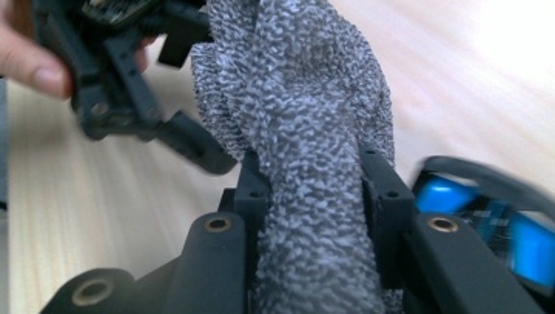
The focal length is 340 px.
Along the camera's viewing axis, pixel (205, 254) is 6.2 cm out.
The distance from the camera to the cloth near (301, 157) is 8.1 cm.
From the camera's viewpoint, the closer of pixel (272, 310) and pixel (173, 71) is pixel (272, 310).
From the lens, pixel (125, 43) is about 16.4 cm away.
